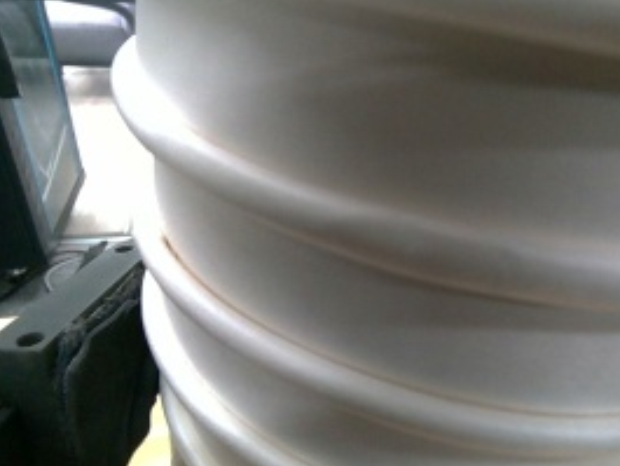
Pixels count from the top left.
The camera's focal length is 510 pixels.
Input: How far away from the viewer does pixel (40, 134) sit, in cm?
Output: around 154.5 cm
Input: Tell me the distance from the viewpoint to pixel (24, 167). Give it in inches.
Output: around 53.4 in
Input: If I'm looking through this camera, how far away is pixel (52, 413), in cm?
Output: around 6.7 cm
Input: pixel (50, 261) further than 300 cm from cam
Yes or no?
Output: no
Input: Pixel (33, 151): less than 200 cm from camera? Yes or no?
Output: yes
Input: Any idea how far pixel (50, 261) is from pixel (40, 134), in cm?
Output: around 35.9 cm
